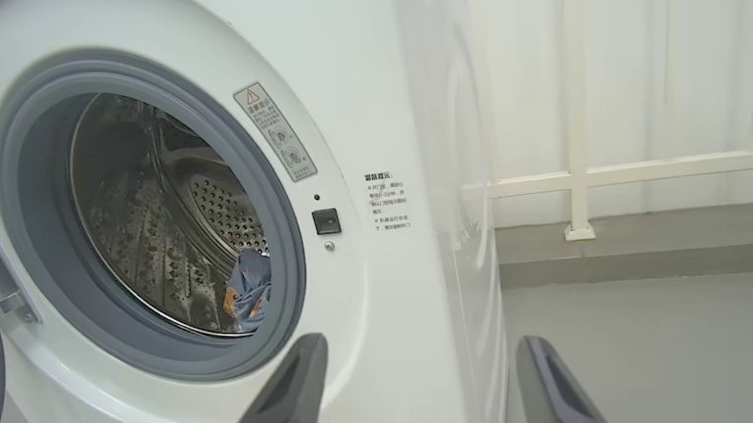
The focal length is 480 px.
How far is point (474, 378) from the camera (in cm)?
48.1
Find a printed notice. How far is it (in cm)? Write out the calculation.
Location: (258, 106)
Endpoints: (246, 88), (307, 176)
Apparent span = sqrt((307 - 246)**2 + (176 - 88)**2) = 107 px
Physical span ~ 7.9 cm
Distance = focal length * physical span / apparent span = 480 * 7.9 / 107 = 35.4 cm
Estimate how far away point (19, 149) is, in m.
0.43
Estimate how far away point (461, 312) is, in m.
0.44
